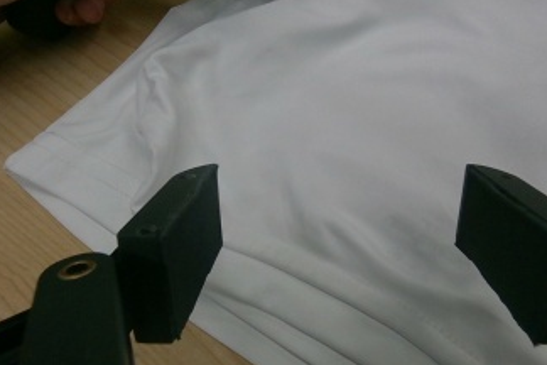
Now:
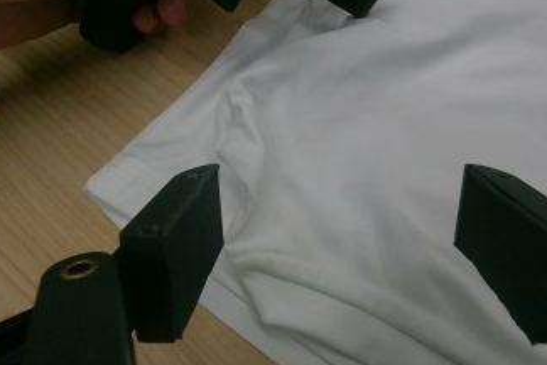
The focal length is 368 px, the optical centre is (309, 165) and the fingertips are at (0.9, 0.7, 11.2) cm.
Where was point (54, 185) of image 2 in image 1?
out of view
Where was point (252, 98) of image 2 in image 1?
[168, 74]
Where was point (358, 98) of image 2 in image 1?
[273, 72]
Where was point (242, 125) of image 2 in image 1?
[156, 98]
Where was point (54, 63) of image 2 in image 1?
out of view
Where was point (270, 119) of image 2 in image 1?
[190, 95]
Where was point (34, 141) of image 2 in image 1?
out of view
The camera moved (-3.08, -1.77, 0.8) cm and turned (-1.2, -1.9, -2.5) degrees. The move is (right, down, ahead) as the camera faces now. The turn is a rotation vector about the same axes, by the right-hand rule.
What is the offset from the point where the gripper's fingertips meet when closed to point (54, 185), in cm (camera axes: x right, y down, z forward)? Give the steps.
In image 1: out of view, so can't triangulate
Estimated depth ≈ 15.4 cm
Right of the camera = (x - centre x) × depth / focal length = (54 - 309) × 15.4 / 368 = -10.7 cm
Down from the camera = (y - centre y) × depth / focal length = (185 - 165) × 15.4 / 368 = 0.8 cm
Offset = (right, down, depth) - fingertips = (-10.7, 0.8, 15.4) - (0.9, 0.7, 11.2) = (-11.6, 0.1, 4.2) cm
Between the fingers? no
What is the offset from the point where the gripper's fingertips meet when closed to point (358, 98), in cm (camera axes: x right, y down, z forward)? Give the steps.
In image 1: (273, 72)
Lens distortion: small
Corrected for the turn = (273, 72) rotated by (1.2, 1.9, 2.5) degrees = (289, 63)
Parallax in x = 289 - 358 = -69 px
Pixels from centre = 289 - 309 = -20 px
Depth = (focal length × move right - pixels from centre × move ahead) / parallax = (368 × (-3.08) - (-20) × 0.8) / (-69) = (-1133.44 - (-16)) / (-69) = -1117.44 / (-69) = 16.2 cm
Right of the camera = (x - centre x) × depth / focal length = (358 - 309) × 16.2 / 368 = 2.2 cm
Down from the camera = (y - centre y) × depth / focal length = (98 - 165) × 16.2 / 368 = -2.9 cm
Offset = (right, down, depth) - fingertips = (2.2, -2.9, 16.2) - (0.9, 0.7, 11.2) = (1.3, -3.6, 5.0) cm
Between the fingers? no
